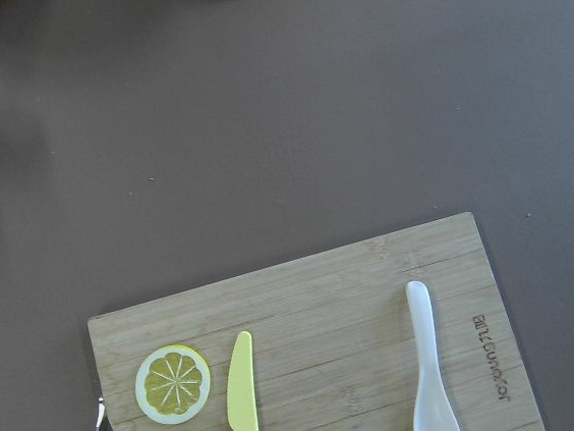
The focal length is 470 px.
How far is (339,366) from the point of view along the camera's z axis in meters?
0.377

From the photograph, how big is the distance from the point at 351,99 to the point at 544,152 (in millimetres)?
180

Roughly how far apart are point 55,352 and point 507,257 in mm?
388

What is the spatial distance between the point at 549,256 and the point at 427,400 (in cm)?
16.6

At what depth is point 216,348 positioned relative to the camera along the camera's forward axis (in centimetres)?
37.5

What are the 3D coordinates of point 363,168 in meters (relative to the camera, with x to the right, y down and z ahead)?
(0.068, -0.042, 0.423)

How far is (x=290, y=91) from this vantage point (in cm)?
43.4

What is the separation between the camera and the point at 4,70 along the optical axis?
42.5 cm

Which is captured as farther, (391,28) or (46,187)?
(391,28)

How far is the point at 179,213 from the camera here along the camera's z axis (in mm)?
408

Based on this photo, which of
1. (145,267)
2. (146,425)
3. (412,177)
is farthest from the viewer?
(412,177)

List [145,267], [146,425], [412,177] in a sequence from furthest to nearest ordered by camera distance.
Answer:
[412,177], [145,267], [146,425]

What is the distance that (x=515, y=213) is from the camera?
42.1 cm

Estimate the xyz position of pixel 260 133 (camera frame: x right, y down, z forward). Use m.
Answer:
(-0.024, -0.073, 0.425)

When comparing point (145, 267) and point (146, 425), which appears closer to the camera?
point (146, 425)

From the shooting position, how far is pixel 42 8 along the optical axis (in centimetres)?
43.8

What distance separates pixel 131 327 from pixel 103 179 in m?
0.131

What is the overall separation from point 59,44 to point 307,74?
0.231 meters

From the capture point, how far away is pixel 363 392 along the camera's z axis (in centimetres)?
37.5

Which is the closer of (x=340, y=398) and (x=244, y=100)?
(x=340, y=398)

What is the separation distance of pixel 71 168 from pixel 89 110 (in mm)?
55

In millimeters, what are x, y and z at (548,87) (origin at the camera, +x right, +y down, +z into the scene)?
(241, -118, 444)

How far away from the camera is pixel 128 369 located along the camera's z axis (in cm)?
36.8
